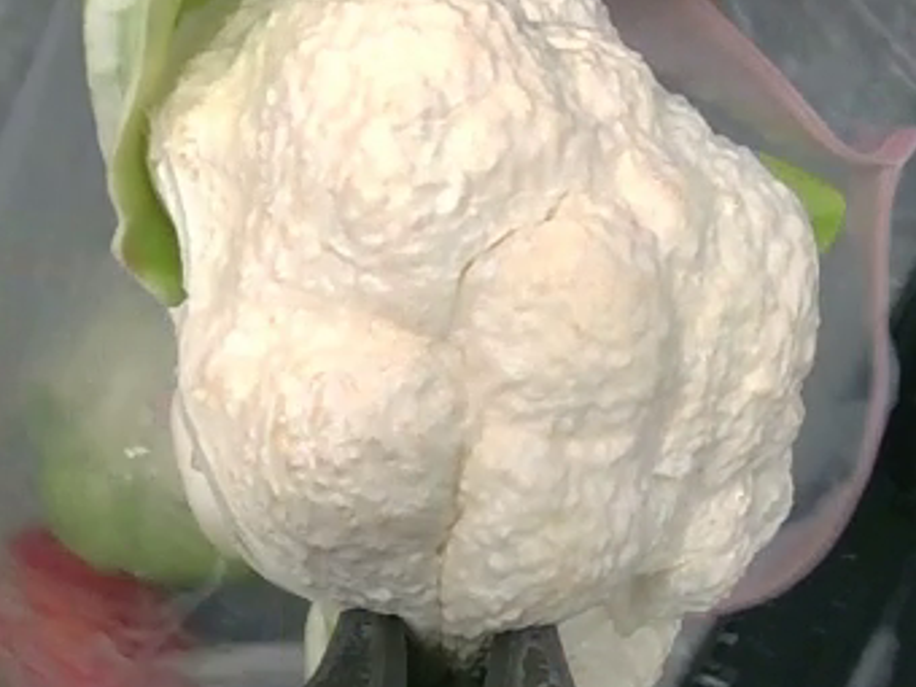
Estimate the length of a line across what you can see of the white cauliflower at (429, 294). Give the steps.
Real span ≈ 7.2 cm
Edges: (183, 273), (814, 328)
Span in the image = √((814 - 183)² + (328 - 273)²) = 633 px
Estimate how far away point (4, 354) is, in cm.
46.4
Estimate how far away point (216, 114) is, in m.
0.123
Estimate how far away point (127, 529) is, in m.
0.452
